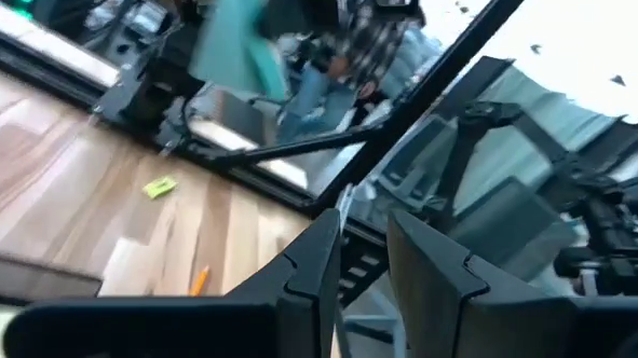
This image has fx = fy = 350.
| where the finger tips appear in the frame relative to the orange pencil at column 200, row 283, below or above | Above. |
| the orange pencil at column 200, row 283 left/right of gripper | Left. |
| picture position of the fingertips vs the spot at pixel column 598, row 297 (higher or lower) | Higher. |
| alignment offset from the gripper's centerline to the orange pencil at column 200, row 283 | Left: 17.8cm / down: 22.1cm. |
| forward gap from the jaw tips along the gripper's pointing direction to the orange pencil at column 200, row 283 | 25.2cm. |
